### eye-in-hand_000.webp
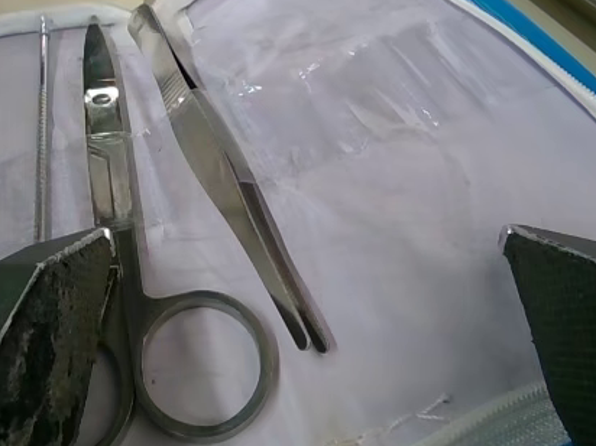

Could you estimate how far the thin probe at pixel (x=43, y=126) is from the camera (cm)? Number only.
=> 12.8
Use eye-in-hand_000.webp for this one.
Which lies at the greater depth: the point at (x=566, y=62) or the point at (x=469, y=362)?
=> point at (x=566, y=62)
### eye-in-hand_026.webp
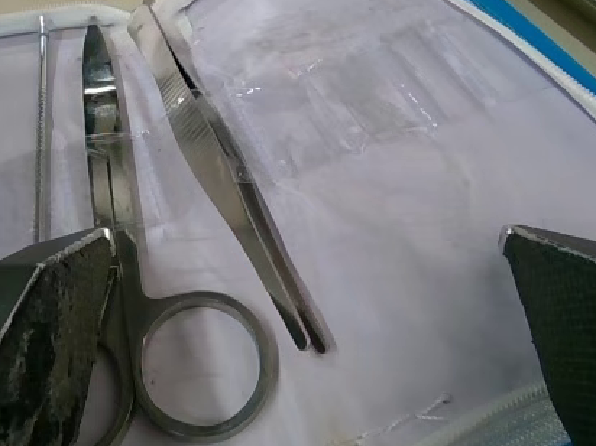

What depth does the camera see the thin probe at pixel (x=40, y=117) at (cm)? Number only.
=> 13.1
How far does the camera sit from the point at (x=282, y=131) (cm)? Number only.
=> 12.4
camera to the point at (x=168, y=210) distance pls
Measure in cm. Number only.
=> 11.3
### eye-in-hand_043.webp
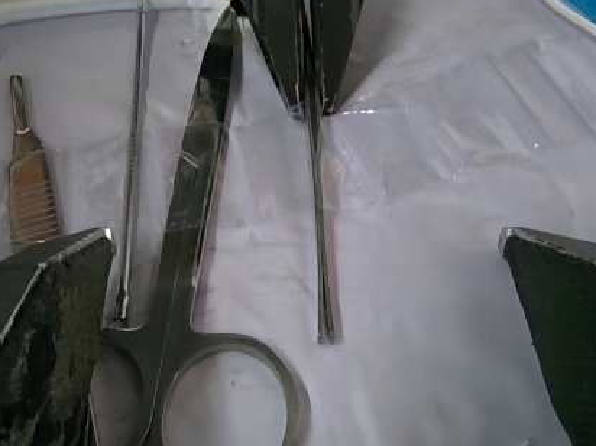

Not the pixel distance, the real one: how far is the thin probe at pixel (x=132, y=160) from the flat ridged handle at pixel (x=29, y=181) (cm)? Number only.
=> 2.2
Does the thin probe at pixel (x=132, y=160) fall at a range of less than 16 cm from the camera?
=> yes
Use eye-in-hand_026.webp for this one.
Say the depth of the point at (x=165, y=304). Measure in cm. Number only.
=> 10.0
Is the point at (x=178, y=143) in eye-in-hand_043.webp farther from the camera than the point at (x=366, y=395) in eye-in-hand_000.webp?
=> yes
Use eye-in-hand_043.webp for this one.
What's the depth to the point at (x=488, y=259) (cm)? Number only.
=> 10.6
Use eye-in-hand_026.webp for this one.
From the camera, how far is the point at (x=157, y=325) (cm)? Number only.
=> 9.7
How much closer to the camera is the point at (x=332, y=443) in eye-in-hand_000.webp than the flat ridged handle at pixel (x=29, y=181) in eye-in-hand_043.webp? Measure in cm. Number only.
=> 3.1
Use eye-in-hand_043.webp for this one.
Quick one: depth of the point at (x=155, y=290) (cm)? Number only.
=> 10.4
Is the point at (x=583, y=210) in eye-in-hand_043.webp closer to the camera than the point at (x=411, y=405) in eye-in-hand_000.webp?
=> no
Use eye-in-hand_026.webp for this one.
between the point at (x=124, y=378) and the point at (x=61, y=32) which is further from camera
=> point at (x=61, y=32)
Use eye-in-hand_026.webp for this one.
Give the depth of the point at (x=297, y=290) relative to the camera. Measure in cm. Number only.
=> 10.1
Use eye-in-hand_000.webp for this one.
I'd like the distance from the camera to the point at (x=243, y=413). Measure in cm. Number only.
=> 9.0
